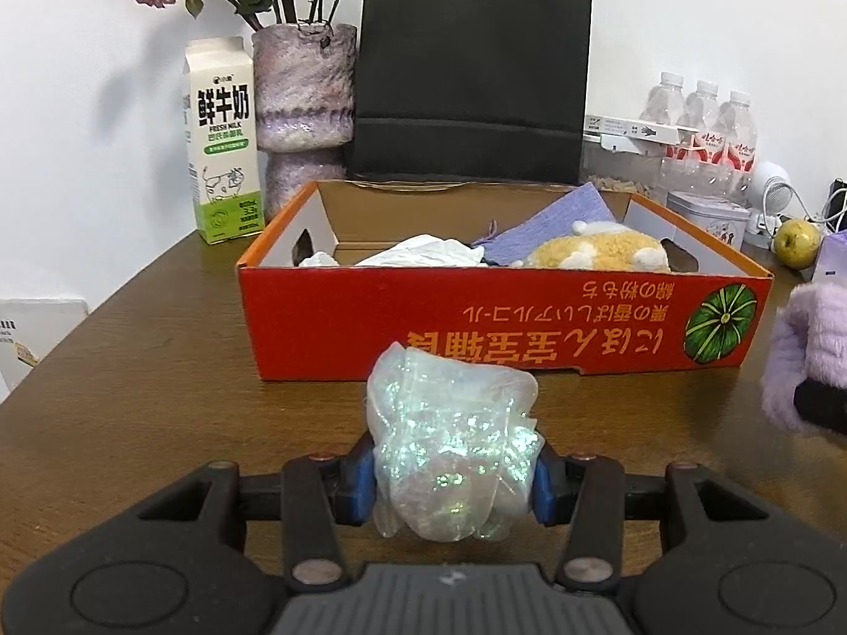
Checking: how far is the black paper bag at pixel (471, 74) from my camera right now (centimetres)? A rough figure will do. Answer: 45 cm
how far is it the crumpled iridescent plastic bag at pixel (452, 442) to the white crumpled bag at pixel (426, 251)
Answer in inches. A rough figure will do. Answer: 9 in
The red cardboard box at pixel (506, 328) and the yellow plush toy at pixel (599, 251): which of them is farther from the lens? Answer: the yellow plush toy
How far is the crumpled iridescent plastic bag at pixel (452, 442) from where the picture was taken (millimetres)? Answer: 123 mm
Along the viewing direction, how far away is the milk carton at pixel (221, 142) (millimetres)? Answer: 421 mm
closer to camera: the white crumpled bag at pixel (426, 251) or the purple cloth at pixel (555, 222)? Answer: the white crumpled bag
